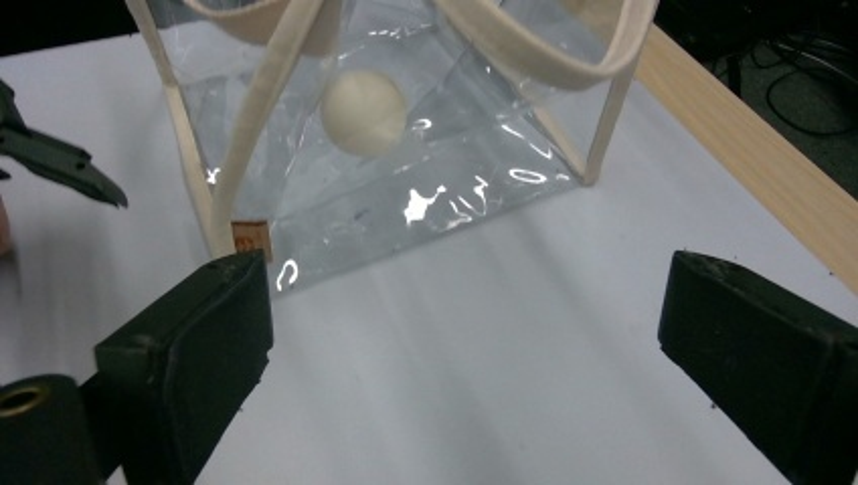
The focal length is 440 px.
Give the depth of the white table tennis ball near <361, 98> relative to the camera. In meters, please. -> It's roughly 0.19 m from the lens.
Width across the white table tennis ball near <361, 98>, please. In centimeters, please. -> I'd estimate 4 cm.
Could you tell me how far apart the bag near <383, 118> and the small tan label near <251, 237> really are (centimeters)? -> Close to 9 cm.
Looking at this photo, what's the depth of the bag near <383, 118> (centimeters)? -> Its depth is about 20 cm.
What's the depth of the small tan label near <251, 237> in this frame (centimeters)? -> It's 23 cm away.
